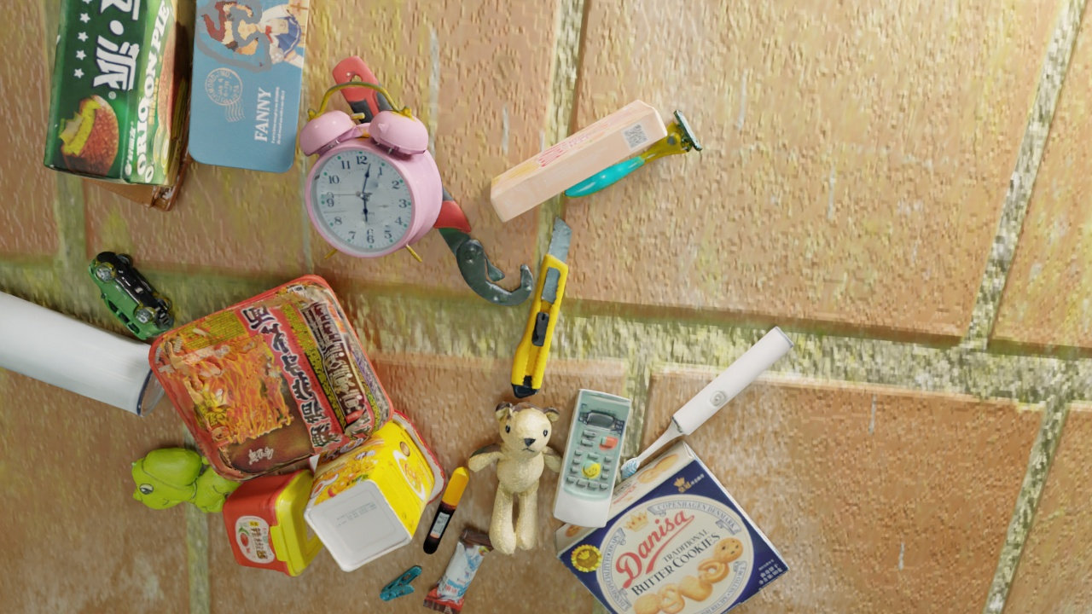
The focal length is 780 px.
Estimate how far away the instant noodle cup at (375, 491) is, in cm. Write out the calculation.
Endpoints: (316, 536), (433, 454)
Real size ~ 13.8 cm
Apparent size = sqrt((433 - 316)**2 + (536 - 454)**2) = 143 px
Depth = focal length * real size / apparent size = 780 * 13.8 / 143 = 75.3 cm
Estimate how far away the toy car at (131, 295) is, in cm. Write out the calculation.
Endpoints: (96, 256), (165, 331)
Real size ~ 9.6 cm
Apparent size = sqrt((165 - 96)**2 + (331 - 256)**2) = 102 px
Depth = focal length * real size / apparent size = 780 * 9.6 / 102 = 73.4 cm
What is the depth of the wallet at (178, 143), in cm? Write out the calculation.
Endpoints: (186, 79), (88, 181)
Real size ~ 12.5 cm
Apparent size = sqrt((186 - 88)**2 + (181 - 79)**2) = 141 px
Depth = focal length * real size / apparent size = 780 * 12.5 / 141 = 69.1 cm
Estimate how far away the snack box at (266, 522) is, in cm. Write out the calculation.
Endpoints: (295, 471), (294, 576)
Real size ~ 10.6 cm
Apparent size = sqrt((295 - 294)**2 + (576 - 471)**2) = 105 px
Depth = focal length * real size / apparent size = 780 * 10.6 / 105 = 78.7 cm
